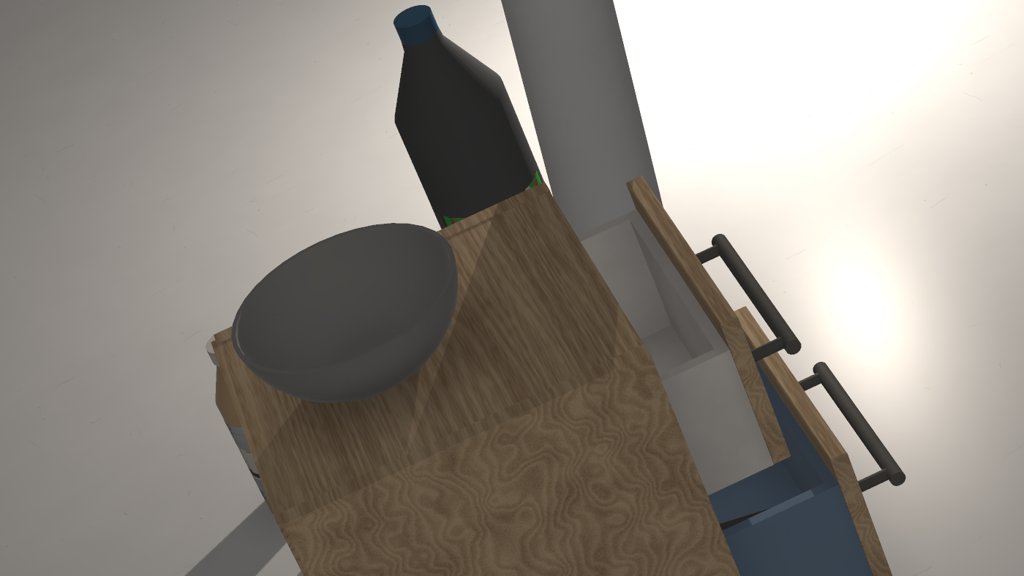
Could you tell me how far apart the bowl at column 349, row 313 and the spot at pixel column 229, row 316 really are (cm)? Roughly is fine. ~64 centimetres
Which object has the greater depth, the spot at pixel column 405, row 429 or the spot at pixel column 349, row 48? The spot at pixel column 349, row 48 sits farther back.
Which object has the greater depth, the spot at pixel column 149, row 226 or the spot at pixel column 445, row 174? the spot at pixel column 149, row 226
